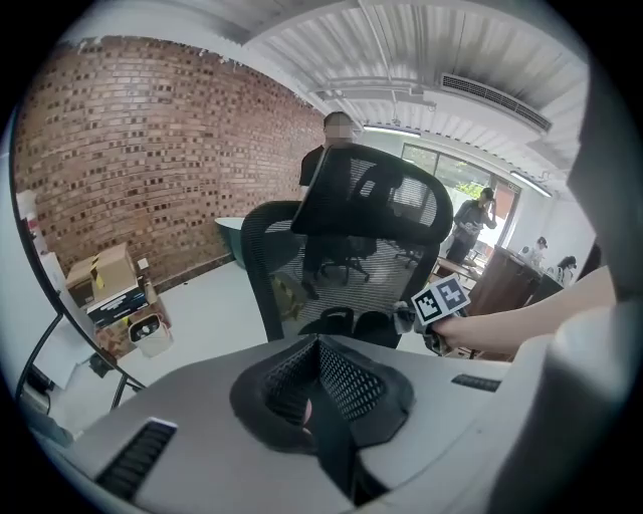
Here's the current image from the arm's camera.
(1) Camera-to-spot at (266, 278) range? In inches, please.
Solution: Depth: 10.7 inches.
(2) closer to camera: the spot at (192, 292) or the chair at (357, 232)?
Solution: The chair at (357, 232), by the look of it.
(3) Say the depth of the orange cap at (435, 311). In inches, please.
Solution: This image doesn't seem to have an orange cap in it.
